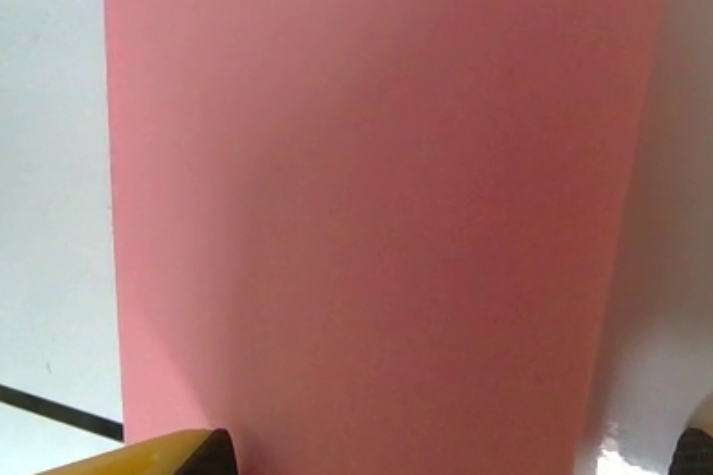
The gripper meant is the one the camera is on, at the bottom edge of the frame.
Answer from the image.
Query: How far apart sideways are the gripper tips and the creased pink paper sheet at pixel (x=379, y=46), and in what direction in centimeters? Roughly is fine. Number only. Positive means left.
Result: +1
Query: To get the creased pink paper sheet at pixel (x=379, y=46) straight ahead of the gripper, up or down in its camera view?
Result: up
